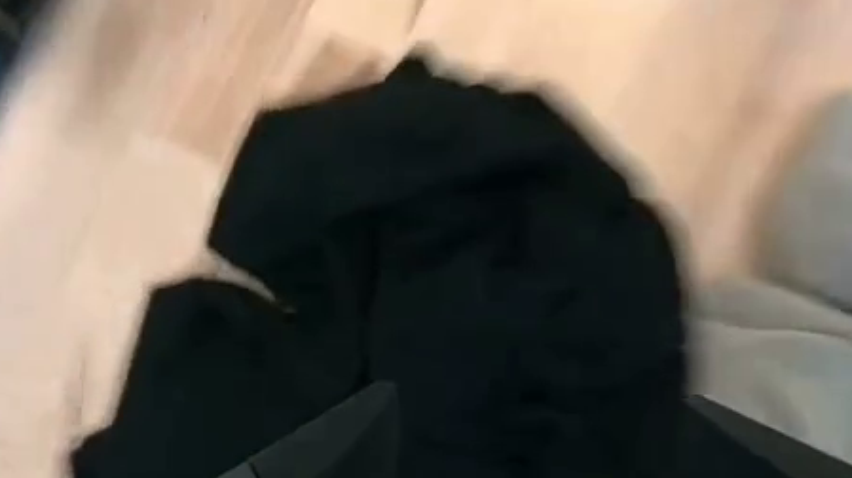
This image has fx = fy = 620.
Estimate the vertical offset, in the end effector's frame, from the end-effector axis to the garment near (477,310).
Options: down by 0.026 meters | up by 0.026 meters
down by 0.026 meters
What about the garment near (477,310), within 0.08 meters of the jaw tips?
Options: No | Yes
No
